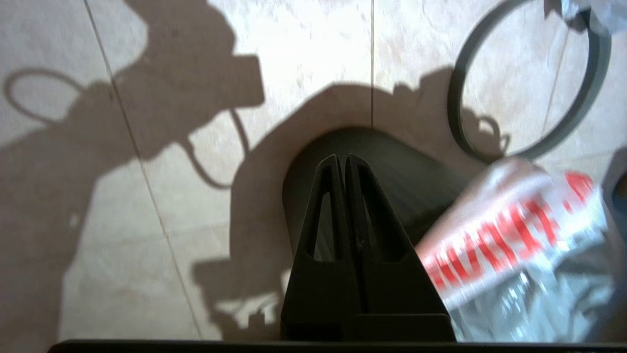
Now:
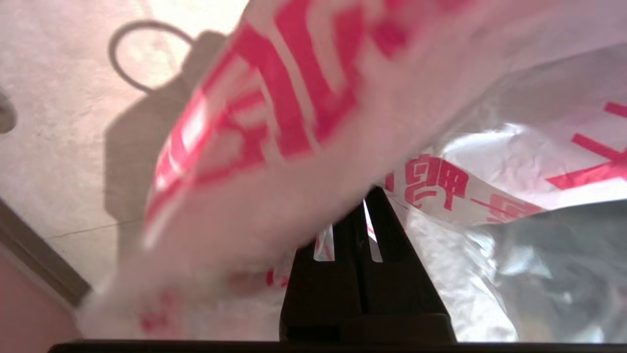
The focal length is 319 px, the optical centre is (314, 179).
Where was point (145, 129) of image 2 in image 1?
[81, 167]
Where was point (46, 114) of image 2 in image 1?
out of view
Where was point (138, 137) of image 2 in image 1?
[71, 174]
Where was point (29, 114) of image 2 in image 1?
out of view
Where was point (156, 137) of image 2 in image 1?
[91, 174]
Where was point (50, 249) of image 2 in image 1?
out of view
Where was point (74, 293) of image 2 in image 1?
out of view
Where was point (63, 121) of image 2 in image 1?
out of view
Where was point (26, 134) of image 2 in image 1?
out of view
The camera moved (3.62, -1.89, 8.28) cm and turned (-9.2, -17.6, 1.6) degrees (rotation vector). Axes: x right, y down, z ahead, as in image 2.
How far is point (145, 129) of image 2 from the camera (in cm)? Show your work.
Same point in image 1: (81, 167)
Lens distortion: small
With the camera's turn undone = (81, 167) rotated by (9.2, 17.6, -1.6) degrees = (204, 125)
Parallax in x = 204 - 145 = 59 px
Pixels from centre = 204 - 314 = -110 px
Depth = (focal length · move right - pixels from centre · move ahead) / parallax = (319 · 3.62 - (-110) · 8.28) / 59 = (1154.78 - (-910.8)) / 59 = 2065.58 / 59 = 35.0 cm
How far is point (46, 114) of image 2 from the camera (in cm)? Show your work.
Same point in image 1: out of view, so can't triangulate
Depth ≈ 34.7 cm
